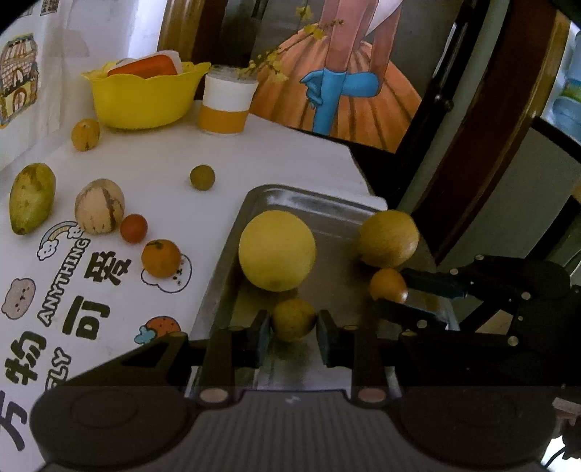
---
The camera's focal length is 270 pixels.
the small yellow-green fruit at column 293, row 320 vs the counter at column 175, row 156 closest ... small yellow-green fruit
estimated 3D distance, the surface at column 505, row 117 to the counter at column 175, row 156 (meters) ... 0.869
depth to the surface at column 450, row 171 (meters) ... 0.803
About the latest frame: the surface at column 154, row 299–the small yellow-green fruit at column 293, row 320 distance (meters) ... 0.100
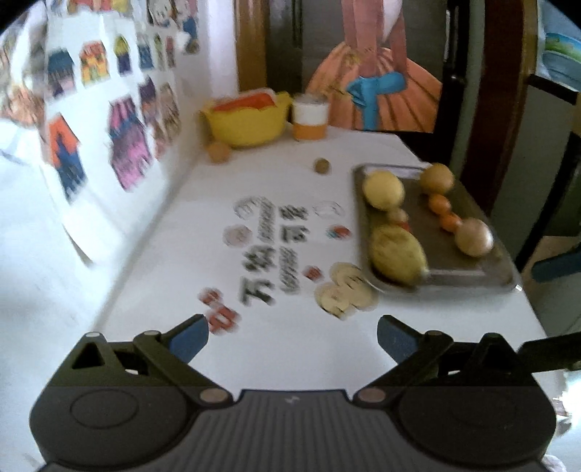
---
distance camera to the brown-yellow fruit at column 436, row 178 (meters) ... 0.371
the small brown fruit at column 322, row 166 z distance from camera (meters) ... 0.455
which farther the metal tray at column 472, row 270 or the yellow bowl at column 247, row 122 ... yellow bowl
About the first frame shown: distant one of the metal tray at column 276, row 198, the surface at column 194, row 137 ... surface at column 194, row 137
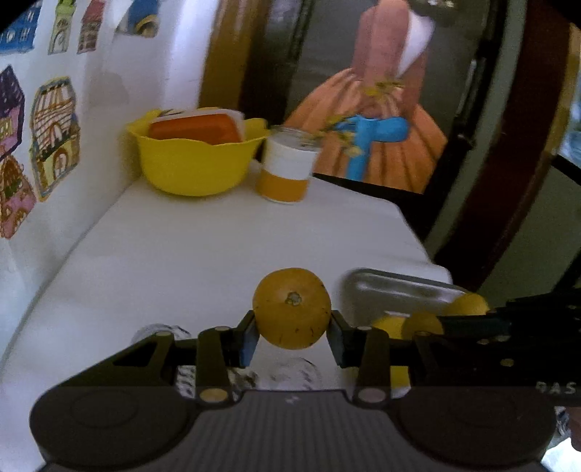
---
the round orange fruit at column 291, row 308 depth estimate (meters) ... 0.142
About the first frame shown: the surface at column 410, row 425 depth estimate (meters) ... 0.043
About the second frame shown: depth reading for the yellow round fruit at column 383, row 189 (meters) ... 0.348
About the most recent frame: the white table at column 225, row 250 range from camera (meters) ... 0.297
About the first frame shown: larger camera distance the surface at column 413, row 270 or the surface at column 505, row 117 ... surface at column 505, row 117
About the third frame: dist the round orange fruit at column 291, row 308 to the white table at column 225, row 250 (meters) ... 0.175
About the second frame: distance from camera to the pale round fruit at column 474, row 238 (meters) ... 0.271
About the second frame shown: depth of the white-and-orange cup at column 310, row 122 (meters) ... 0.548
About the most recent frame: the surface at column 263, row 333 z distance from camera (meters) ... 0.146
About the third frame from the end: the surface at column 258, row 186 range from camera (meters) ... 0.287
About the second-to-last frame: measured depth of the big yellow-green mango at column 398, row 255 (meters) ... 0.245
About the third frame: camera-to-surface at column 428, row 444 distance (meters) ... 0.036
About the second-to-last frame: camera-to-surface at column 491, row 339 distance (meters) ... 0.074
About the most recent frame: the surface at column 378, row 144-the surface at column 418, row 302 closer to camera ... surface at column 418, row 302
